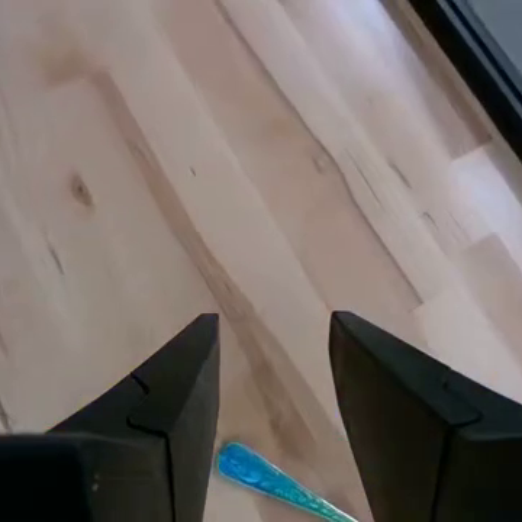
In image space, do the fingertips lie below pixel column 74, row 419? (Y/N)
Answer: N.
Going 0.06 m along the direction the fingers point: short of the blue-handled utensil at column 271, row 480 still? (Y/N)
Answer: Y.
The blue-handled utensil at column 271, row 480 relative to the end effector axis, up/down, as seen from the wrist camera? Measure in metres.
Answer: down 0.145
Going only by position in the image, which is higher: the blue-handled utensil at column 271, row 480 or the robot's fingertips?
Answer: The robot's fingertips.
